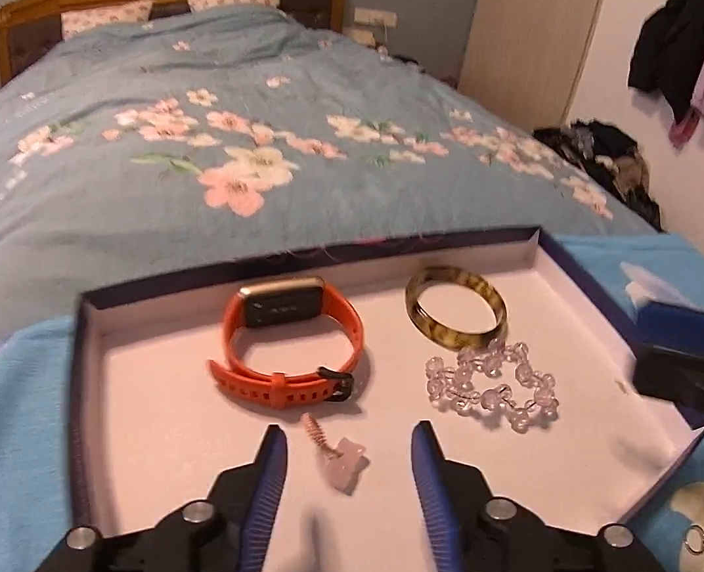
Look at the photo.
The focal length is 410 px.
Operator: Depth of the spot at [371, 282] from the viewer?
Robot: about 22.9 centimetres
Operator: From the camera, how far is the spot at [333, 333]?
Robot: about 20.3 centimetres
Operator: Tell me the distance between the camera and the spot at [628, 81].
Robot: about 122.1 centimetres
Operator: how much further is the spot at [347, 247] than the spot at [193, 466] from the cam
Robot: about 7.5 centimetres
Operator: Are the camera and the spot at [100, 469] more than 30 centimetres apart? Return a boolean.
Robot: false
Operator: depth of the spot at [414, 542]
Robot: about 13.0 centimetres
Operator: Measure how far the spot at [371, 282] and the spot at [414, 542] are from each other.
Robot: about 14.1 centimetres
